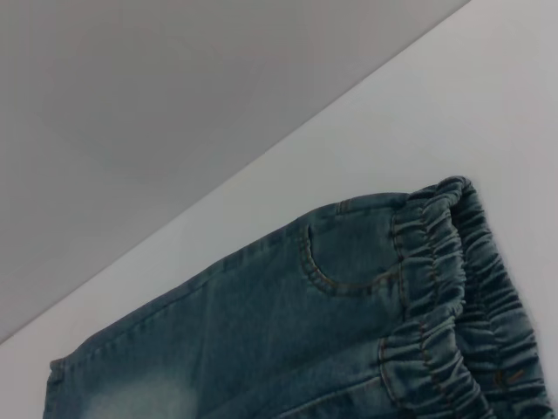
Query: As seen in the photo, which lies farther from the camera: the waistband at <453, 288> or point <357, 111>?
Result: That's point <357, 111>.
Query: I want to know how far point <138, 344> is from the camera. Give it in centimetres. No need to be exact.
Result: It's about 51 cm away.
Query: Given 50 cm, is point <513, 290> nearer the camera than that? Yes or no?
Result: Yes
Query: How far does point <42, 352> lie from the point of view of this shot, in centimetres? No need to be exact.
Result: Its depth is about 65 cm.
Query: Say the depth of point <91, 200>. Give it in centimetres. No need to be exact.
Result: Approximately 55 cm.
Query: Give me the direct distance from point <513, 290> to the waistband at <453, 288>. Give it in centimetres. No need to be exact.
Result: 3 cm
